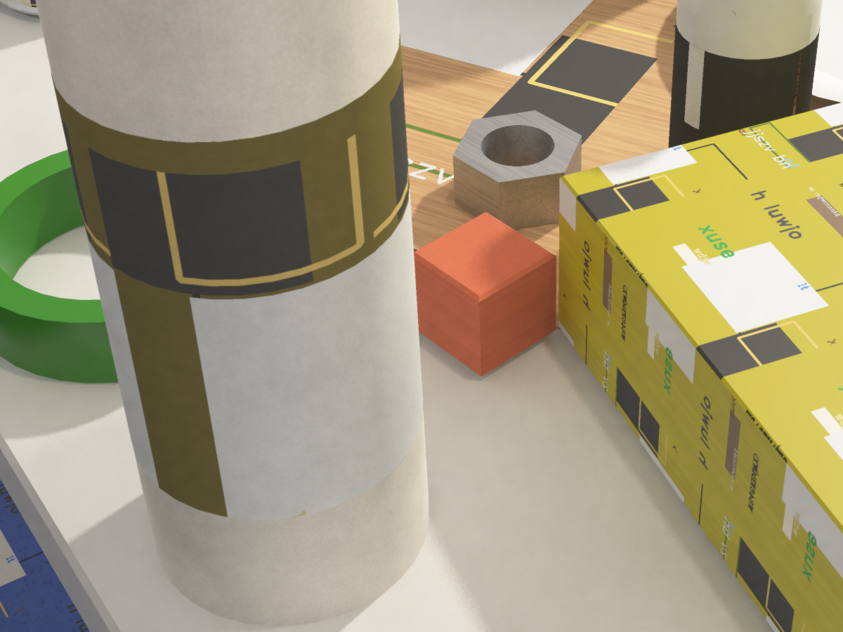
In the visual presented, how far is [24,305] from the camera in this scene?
0.498m

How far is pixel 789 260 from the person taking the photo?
1.458 feet

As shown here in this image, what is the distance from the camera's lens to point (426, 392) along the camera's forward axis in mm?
497

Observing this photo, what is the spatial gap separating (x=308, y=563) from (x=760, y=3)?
217 mm

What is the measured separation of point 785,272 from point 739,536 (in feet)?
0.233

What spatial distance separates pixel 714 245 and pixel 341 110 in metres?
0.146

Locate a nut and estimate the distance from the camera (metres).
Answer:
[515,185], 0.544 metres

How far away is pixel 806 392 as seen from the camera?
15.93 inches

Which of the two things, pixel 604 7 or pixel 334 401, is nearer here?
pixel 334 401

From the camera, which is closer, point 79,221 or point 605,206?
point 605,206

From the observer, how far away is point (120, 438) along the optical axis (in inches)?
19.20

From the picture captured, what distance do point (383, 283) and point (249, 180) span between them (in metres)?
0.051

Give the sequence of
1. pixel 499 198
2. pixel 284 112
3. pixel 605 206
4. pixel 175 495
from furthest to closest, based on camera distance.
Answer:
pixel 499 198
pixel 605 206
pixel 175 495
pixel 284 112

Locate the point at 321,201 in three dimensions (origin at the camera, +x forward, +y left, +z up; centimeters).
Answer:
(35.2, 2.1, 2.4)

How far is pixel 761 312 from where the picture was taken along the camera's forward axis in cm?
42.8

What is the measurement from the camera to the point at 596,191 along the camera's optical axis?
0.473 m

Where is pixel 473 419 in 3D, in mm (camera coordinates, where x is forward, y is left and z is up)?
(487, -15, -30)

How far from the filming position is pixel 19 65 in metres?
0.654
